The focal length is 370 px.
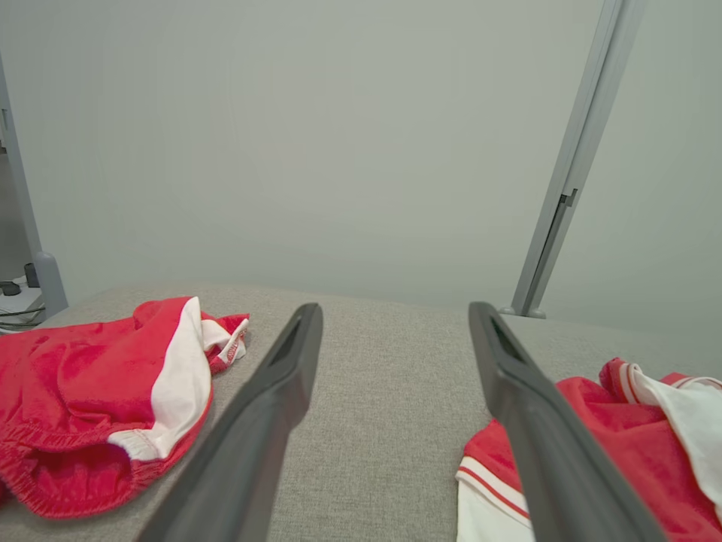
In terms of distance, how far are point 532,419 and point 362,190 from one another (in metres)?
0.64

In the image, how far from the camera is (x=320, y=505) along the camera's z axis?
0.22 m

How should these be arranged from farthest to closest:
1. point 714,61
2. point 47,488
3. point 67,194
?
point 67,194 → point 714,61 → point 47,488

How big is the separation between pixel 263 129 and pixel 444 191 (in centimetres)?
33.2

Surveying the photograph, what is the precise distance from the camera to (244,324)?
1.099 ft

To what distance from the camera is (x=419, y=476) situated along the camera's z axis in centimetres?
23.5

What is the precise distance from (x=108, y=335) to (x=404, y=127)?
50.8cm

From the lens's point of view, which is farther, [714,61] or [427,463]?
[714,61]

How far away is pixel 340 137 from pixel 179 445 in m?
0.53

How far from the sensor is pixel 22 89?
652 mm

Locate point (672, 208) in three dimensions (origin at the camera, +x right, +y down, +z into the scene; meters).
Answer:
(0.600, -0.119, 0.648)

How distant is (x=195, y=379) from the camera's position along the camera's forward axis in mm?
266

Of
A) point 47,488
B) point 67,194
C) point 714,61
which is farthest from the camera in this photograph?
point 67,194

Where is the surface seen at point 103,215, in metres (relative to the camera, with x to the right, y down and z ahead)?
(-0.482, -0.105, 0.741)

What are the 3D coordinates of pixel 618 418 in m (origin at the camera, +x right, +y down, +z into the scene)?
(0.169, 0.098, 0.228)

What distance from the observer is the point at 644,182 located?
2.088 ft

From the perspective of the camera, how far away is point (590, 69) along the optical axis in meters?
0.57

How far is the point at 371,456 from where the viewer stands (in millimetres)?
248

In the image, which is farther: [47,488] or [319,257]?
[319,257]

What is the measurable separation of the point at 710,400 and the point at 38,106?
3.189 ft

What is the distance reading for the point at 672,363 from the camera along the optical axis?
383mm

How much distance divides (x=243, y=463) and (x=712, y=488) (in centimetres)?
29.8

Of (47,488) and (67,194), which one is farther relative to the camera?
(67,194)
